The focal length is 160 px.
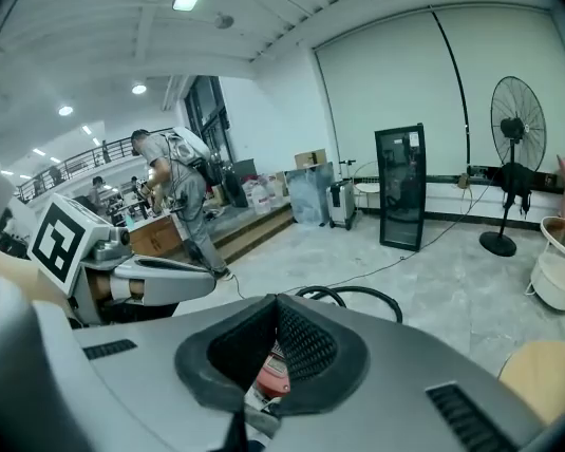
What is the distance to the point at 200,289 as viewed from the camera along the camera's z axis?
143 mm

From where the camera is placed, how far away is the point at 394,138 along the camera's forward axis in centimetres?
100.9

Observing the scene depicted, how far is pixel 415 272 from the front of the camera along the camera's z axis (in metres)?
1.040

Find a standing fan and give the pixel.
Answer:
(515,115)

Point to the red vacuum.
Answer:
(271, 376)

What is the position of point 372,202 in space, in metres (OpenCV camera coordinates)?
(1.272, -0.326, 2.075)

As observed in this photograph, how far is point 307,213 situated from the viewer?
7.480 feet

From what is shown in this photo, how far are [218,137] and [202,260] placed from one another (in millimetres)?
4338

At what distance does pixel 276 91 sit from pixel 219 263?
2.841 m

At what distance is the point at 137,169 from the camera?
4.970m

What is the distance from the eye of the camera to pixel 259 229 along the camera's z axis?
2306mm

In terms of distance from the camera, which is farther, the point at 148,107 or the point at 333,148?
the point at 148,107

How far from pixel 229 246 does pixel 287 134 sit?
6.837 feet

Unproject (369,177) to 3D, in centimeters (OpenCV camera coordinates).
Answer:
(129.4, -70.3, 214.8)

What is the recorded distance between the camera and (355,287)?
3.574 ft

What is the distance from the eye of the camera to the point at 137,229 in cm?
128.3

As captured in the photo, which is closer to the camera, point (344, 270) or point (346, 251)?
point (344, 270)

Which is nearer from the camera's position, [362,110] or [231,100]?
[362,110]

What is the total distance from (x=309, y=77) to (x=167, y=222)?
2.743m
